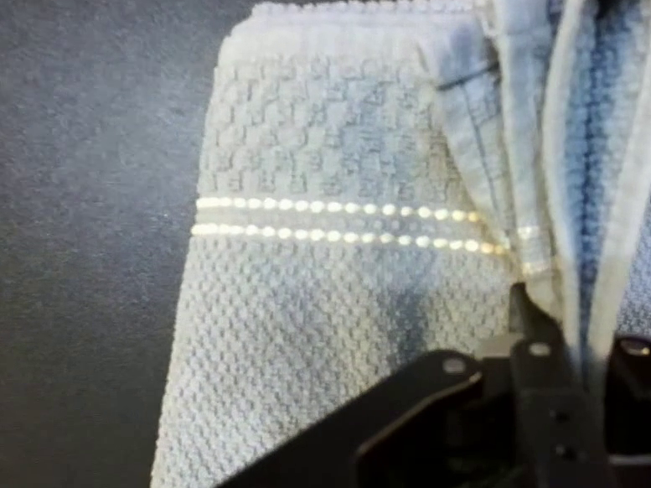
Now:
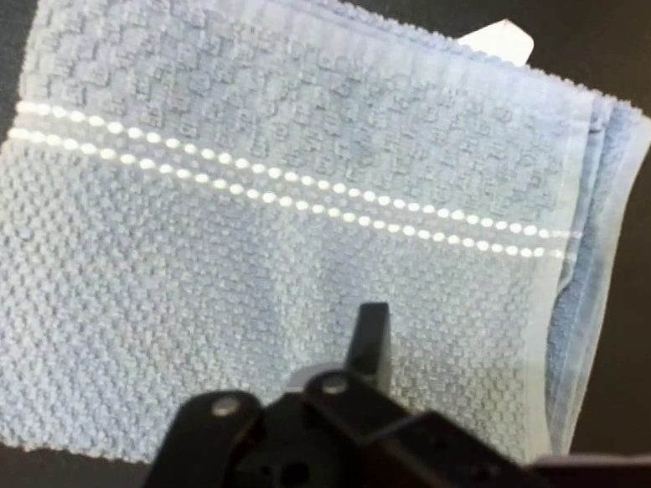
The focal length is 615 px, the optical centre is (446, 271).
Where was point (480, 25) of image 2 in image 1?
hidden
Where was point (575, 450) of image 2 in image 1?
out of view
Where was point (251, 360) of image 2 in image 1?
hidden
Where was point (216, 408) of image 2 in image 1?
on the gripper
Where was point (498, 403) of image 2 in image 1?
out of view
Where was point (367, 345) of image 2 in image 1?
on the gripper
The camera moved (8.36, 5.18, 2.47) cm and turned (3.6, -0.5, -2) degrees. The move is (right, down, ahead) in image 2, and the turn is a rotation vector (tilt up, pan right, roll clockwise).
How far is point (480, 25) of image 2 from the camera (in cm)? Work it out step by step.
In image 1: hidden, so can't triangulate
Depth ≈ 25.2 cm
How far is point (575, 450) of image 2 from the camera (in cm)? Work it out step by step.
In image 1: out of view, so can't triangulate
Depth ≈ 24.7 cm
